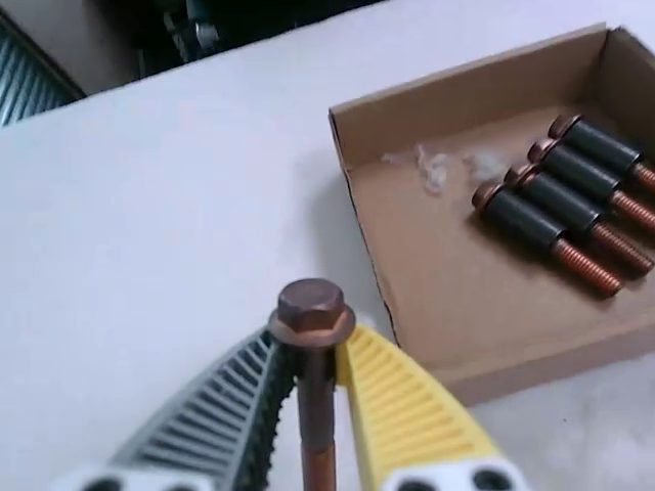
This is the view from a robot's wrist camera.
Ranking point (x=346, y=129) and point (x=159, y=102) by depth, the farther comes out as point (x=159, y=102).
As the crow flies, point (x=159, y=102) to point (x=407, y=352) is 329 mm.
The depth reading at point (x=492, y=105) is 292 mm.
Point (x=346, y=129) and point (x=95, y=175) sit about 213 mm from each other.
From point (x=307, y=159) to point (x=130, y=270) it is 139 mm.
